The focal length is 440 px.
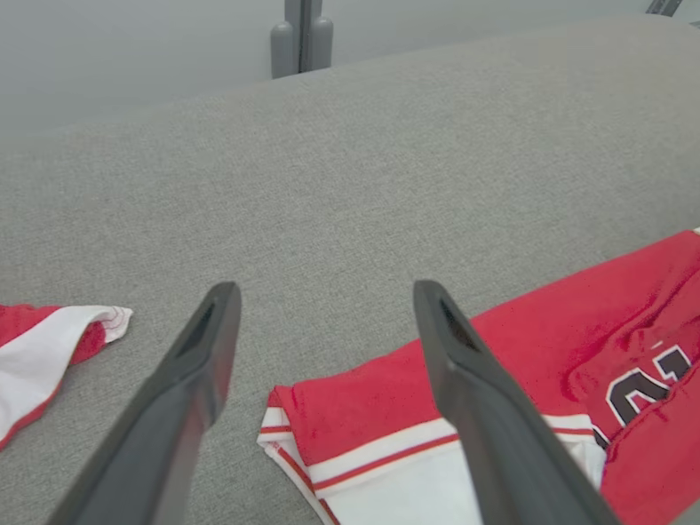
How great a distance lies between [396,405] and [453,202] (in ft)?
0.566

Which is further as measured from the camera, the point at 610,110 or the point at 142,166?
the point at 610,110

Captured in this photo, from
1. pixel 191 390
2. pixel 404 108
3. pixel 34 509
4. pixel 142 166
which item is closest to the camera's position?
pixel 191 390

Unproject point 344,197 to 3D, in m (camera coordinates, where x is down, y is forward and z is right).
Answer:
(-0.051, 0.340, -0.005)

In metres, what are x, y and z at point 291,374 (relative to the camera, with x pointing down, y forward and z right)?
(0.068, 0.264, -0.036)

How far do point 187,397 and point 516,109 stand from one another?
0.433 meters

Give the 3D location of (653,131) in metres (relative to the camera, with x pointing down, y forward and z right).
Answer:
(-0.129, 0.428, 0.300)

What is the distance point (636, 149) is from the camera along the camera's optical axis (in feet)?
1.340

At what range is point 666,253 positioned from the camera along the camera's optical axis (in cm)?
32.4

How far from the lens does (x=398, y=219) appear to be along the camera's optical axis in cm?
33.2

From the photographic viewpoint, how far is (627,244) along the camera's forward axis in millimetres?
344

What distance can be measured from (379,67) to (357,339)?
31.6cm

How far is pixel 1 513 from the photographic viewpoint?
8.43 inches

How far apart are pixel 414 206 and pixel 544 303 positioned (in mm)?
117

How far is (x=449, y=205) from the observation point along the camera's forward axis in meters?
0.345

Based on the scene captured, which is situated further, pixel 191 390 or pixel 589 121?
pixel 589 121

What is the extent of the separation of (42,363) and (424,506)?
22.0cm

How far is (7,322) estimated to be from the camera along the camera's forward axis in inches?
9.62

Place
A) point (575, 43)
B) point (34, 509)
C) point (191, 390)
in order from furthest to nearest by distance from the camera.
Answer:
point (575, 43) → point (34, 509) → point (191, 390)

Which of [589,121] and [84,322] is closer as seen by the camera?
[84,322]

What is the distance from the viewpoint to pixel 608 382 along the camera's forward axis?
28.6cm

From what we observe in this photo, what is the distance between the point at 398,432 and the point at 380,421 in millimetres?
11

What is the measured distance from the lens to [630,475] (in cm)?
25.6
